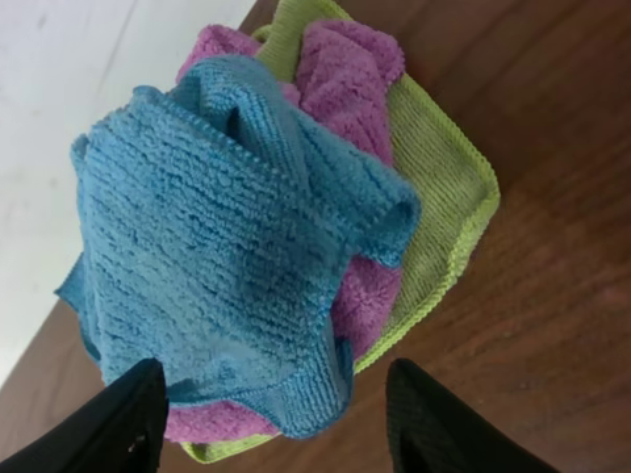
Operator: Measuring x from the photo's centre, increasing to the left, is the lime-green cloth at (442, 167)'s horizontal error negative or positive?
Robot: negative
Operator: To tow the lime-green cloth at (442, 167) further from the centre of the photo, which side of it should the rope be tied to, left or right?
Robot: right
